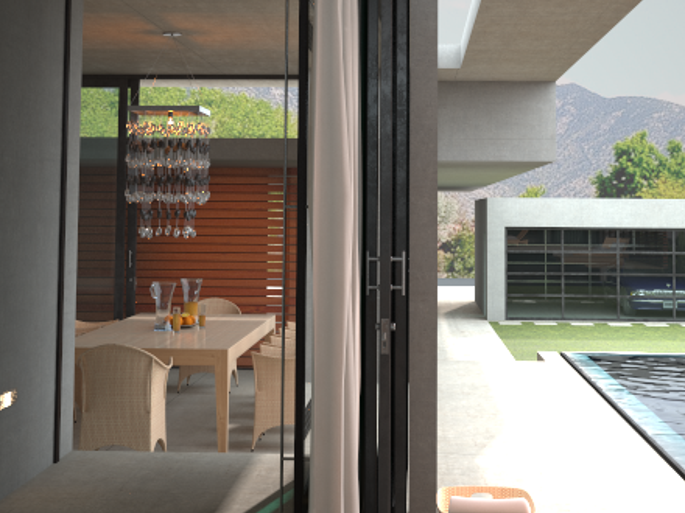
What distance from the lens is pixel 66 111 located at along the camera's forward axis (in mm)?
7998

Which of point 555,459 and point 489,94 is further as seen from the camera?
point 489,94

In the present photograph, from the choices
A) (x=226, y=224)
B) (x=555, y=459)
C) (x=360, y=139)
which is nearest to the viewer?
(x=360, y=139)

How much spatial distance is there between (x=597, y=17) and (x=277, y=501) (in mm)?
5108

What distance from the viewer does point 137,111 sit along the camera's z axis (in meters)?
11.6

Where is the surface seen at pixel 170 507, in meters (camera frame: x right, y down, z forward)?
(-0.84, 1.21, 6.91)

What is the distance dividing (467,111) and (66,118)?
8.35m

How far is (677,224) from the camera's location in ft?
102

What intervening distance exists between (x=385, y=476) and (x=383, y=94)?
1.63 metres

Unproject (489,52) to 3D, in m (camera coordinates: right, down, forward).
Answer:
(1.39, -1.92, 12.81)

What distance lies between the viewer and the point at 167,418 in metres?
11.7

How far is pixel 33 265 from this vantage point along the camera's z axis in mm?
7493

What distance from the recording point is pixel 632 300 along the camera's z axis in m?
31.5

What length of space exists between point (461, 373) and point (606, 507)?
680 cm

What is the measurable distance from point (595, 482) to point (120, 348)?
3.24 meters

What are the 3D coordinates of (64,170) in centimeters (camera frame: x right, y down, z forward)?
(-162, -50, 801)

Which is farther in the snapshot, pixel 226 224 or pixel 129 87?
pixel 226 224

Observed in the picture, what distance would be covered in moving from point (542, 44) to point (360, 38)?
6.33 m

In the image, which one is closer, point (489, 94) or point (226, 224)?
point (489, 94)

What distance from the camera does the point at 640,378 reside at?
593 inches

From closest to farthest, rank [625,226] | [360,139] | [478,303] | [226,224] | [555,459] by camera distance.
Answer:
[360,139]
[555,459]
[226,224]
[625,226]
[478,303]

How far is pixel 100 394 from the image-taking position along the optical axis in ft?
30.4

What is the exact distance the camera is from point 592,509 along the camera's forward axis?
8.47 metres
